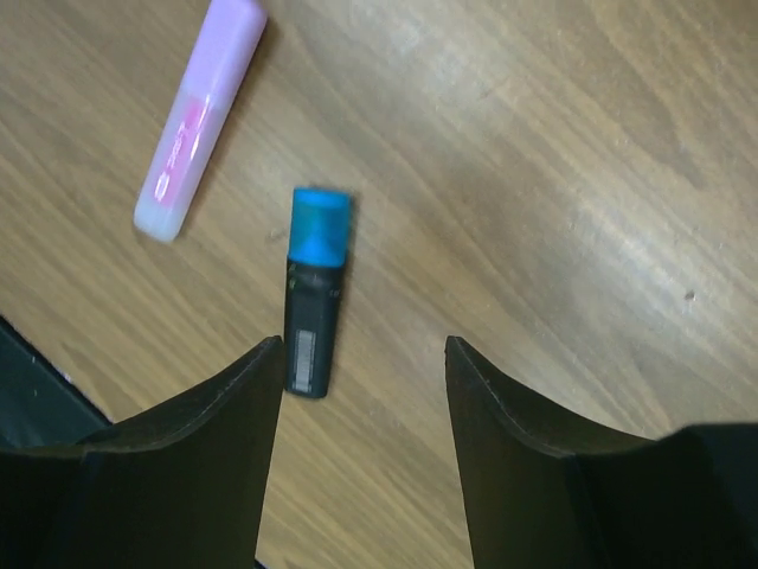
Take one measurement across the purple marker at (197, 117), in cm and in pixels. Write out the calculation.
Physical span ≈ 2.3 cm
Edge pixels: (171, 107), (221, 126)
Span in the image = √((221 - 171)² + (126 - 107)²) = 53 px
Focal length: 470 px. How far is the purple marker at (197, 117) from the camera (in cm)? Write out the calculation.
Depth = focal length · physical span / span in the image = 470 · 2.3 / 53 = 20.4 cm
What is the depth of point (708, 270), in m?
0.20
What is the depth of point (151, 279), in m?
0.25
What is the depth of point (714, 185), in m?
0.19
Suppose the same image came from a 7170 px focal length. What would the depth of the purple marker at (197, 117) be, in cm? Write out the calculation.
Depth = focal length · physical span / span in the image = 7170 · 2.3 / 53 = 311.2 cm
